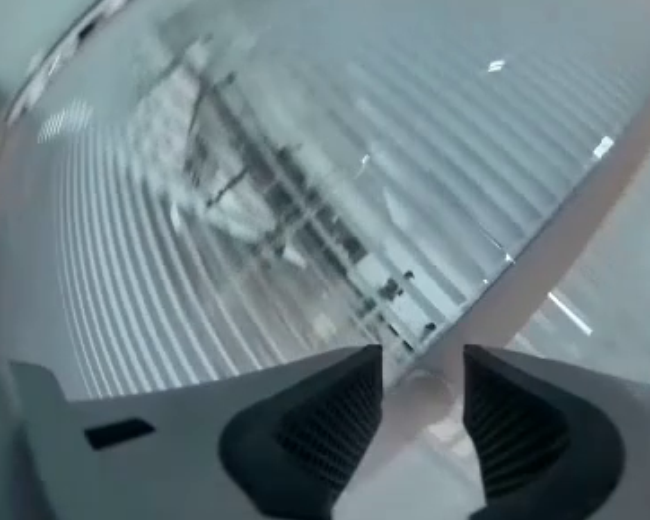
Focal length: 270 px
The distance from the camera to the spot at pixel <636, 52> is 132 millimeters.
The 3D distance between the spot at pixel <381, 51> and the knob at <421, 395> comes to 340 millimeters.
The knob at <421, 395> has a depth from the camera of 169 millimeters.
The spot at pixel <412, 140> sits 219 millimeters from the camera.
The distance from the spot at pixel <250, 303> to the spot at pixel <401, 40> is 323 millimeters.
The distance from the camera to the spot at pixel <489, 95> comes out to 199 millimeters.
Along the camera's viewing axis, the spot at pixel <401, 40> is 246 millimeters out.
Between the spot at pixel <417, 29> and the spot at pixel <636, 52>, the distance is 315 millimeters.
